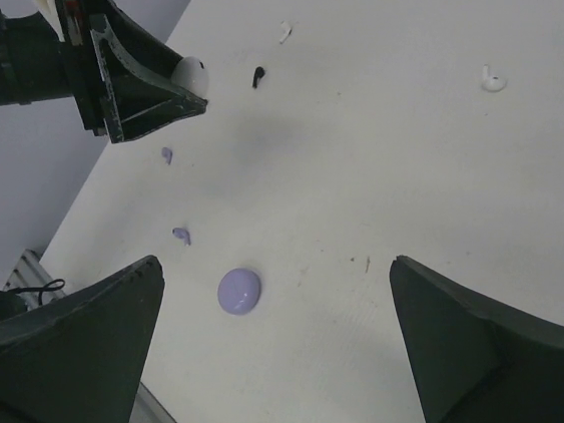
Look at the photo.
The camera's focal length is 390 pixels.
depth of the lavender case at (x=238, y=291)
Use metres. The lavender case at (x=238, y=291) sits about 0.411 metres away.
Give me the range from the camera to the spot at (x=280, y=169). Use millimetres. Roughly 469 millimetres.
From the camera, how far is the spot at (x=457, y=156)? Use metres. 0.352 metres or so.
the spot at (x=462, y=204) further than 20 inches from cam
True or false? false
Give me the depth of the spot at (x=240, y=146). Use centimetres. Looks like 52.7 centimetres.
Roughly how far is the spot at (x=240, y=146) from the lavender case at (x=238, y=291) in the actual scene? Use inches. Straight line: 8.1 inches.
